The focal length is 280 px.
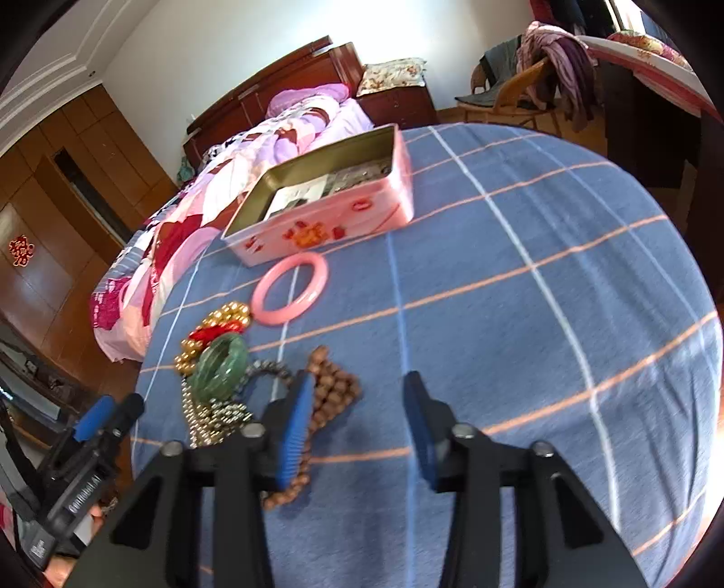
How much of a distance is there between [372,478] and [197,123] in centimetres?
320.6

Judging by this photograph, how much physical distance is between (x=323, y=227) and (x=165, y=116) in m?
3.480

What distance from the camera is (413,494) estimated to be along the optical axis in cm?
10.3

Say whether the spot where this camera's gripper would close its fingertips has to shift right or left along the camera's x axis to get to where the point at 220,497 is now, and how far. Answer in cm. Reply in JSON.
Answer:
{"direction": "left", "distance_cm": 3.2}

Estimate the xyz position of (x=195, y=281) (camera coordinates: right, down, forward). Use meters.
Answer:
(-0.214, -0.038, 0.332)

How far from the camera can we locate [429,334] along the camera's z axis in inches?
6.12

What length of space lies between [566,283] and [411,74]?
2.061 meters

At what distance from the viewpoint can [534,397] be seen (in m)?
0.104

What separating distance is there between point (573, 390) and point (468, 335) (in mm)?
66

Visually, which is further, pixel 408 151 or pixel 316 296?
pixel 408 151

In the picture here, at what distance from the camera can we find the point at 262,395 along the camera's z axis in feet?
0.593

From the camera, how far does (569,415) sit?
89 millimetres

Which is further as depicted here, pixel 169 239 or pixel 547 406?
pixel 169 239

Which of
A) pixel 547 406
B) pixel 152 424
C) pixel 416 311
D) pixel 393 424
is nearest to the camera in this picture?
pixel 547 406

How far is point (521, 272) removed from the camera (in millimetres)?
149

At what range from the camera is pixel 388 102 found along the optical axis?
159.1 cm

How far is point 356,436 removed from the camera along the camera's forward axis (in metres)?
0.135

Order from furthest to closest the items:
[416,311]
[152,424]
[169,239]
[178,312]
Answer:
1. [169,239]
2. [178,312]
3. [152,424]
4. [416,311]

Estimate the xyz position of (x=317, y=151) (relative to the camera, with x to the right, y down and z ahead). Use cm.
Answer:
(-4.6, -20.4, 31.6)

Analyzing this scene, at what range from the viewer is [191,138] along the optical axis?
2154mm

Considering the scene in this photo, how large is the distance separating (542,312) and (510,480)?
0.329ft

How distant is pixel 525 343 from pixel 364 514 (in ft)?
0.384

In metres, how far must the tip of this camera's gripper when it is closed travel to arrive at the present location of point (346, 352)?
0.045

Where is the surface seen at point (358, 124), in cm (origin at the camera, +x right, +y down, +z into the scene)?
(3.3, -122.7, 154.8)

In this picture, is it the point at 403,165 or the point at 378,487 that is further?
the point at 403,165

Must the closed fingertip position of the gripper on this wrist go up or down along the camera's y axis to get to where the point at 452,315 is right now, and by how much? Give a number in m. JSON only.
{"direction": "up", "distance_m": 0.032}

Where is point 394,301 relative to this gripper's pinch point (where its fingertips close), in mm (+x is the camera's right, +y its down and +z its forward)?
(26, -41, 52)
